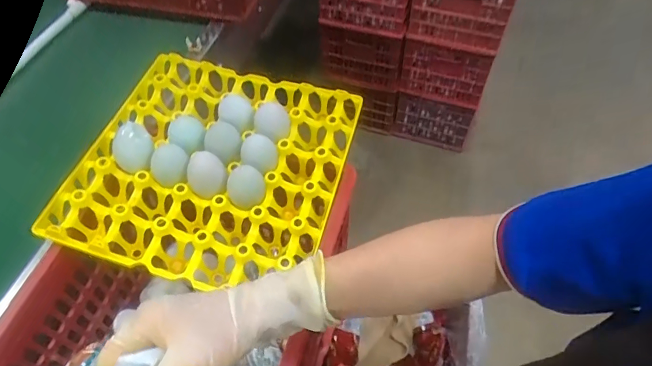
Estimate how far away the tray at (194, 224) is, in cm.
54.3
